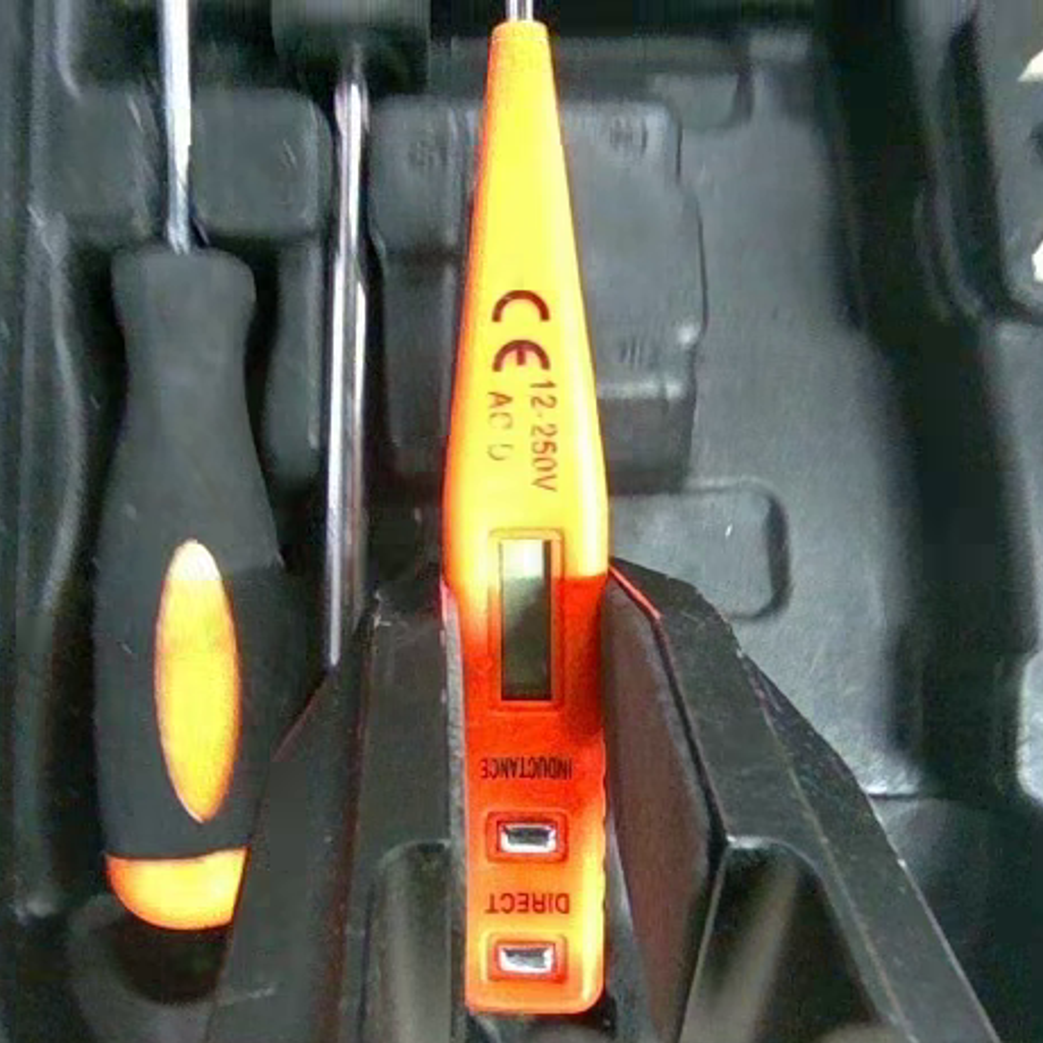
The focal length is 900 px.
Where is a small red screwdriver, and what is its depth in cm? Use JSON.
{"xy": [520, 520], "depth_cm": 8.8}
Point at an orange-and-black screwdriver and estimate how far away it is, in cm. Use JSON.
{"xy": [177, 683], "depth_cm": 10.0}
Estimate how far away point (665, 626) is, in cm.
8.0
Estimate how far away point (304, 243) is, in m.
0.112
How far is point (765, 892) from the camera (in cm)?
6.0
